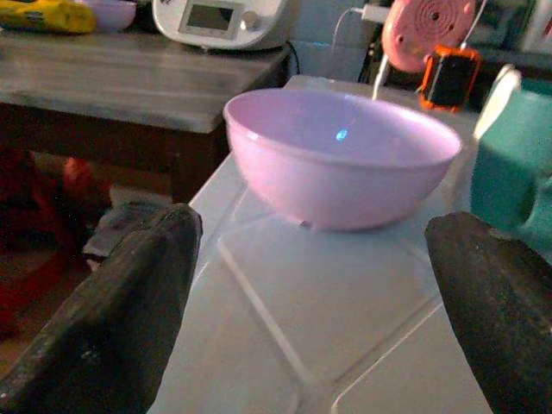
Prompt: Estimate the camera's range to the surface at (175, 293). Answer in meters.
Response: 0.080 meters

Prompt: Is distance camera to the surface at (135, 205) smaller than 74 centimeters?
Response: no

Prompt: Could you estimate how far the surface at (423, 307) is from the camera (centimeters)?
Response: 17.4 centimeters

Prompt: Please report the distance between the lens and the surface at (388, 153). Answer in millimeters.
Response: 256 millimeters

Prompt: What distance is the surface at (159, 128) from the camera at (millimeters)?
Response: 396 millimeters

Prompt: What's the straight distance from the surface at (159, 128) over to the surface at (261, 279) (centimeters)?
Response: 28.2 centimeters

